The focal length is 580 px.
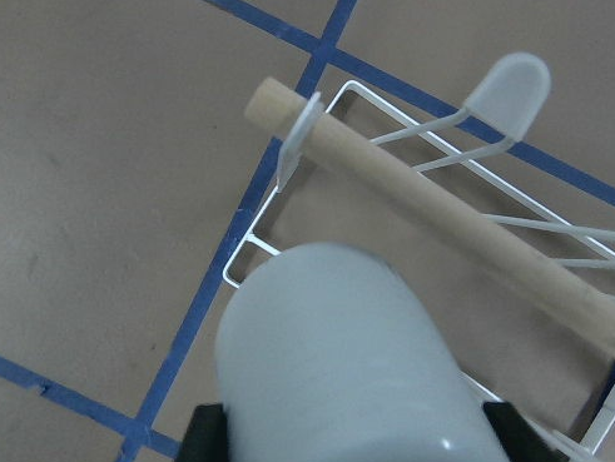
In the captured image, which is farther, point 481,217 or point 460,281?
point 460,281

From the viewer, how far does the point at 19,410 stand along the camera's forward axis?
32.2 cm

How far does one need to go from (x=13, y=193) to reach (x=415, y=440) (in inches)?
11.27

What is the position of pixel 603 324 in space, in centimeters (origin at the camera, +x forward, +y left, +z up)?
(15.6, -7.9, -2.5)

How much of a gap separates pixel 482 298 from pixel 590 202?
0.281 feet

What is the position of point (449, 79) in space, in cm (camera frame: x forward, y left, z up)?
(33.6, -8.2, 8.8)

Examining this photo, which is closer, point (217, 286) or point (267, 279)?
point (267, 279)

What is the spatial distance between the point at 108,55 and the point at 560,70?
0.261 metres

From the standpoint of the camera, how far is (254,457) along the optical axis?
0.409 feet

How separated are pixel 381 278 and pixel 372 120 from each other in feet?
0.617

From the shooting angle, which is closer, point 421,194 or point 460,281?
point 421,194

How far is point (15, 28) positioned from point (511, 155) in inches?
11.46

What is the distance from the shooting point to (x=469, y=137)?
1.102 feet

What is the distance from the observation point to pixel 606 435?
1.107 feet

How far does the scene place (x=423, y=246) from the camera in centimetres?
33.4

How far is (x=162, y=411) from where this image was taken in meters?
0.327

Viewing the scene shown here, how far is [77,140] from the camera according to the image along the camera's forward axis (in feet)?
1.067

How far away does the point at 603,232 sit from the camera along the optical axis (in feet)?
1.088

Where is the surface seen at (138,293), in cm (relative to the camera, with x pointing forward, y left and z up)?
(32.6, 9.4, -3.5)

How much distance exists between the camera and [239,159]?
33.0 centimetres

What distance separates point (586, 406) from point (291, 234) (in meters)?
0.198
